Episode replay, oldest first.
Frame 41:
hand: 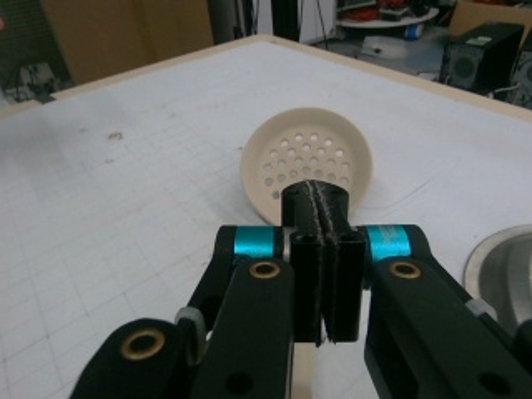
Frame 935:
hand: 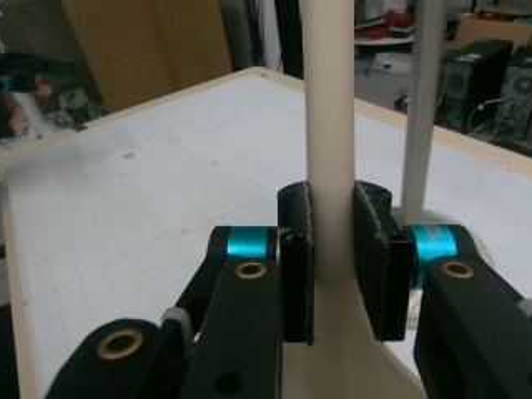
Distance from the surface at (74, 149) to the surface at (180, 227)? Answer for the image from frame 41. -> Around 20.5cm
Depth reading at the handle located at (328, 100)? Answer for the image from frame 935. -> Around 9.5cm
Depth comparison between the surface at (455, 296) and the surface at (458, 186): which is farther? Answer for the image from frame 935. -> The surface at (458, 186)
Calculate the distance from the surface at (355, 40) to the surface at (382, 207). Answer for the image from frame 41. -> Around 264.1cm
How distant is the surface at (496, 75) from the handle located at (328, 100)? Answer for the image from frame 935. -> Around 192.2cm
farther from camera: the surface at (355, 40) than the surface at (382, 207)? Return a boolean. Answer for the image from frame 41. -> True
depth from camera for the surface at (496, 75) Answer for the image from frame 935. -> Around 159.9cm
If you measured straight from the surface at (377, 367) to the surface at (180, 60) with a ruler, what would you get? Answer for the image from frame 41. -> Around 64.4cm
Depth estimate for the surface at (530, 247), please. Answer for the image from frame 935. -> Around 30.6cm
